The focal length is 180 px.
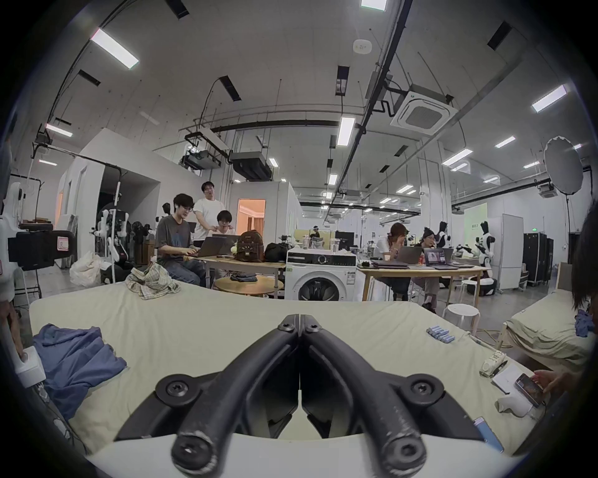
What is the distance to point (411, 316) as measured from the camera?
0.777 m

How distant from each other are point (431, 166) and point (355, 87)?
4.052 meters

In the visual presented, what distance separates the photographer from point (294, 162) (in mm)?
7631

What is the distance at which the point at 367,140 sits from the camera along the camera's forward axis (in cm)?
623.8

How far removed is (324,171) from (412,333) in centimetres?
806.4

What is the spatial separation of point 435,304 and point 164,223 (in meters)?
3.406

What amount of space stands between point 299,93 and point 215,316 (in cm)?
577.0

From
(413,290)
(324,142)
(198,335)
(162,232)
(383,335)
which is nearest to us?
(198,335)

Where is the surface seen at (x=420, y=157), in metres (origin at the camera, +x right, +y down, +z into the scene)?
(4.756, -3.188, 5.370)

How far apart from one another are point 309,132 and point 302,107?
4.656ft

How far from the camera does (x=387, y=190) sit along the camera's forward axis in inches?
298.00

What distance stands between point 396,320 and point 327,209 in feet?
25.216

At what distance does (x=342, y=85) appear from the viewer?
361.2cm

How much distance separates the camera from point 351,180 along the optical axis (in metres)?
8.213

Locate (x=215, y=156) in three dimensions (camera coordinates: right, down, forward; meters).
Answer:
(-2.984, -2.986, 5.461)

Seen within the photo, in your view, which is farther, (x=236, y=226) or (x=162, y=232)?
(x=236, y=226)

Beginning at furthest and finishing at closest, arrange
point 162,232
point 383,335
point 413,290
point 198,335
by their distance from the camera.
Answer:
point 413,290
point 162,232
point 383,335
point 198,335

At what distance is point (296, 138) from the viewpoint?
6484mm

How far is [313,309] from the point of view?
3.055 feet

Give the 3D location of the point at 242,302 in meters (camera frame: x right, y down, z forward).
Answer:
(-0.326, 0.368, 0.955)

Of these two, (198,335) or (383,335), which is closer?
(198,335)

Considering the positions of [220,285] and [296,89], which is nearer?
[220,285]

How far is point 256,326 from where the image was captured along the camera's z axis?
680 mm
